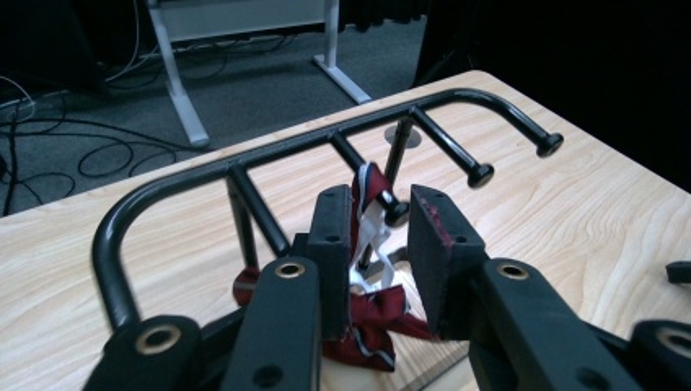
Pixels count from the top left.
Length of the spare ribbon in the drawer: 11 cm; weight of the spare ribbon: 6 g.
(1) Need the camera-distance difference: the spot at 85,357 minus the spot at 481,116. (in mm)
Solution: about -253 mm
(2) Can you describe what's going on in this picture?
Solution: A black gripper is reaching toward a dark red bow tie with a white strap beside a black metal rack on a light wooden table.
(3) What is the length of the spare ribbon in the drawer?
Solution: The spare ribbon in the drawer is 11 cm long.
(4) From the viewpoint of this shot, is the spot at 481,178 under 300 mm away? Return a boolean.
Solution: true
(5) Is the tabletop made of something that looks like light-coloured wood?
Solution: Yes, the tabletop has a light wood-grain look.
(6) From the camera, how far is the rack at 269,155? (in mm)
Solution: about 140 mm
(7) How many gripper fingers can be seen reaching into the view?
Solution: There are two gripper fingers.
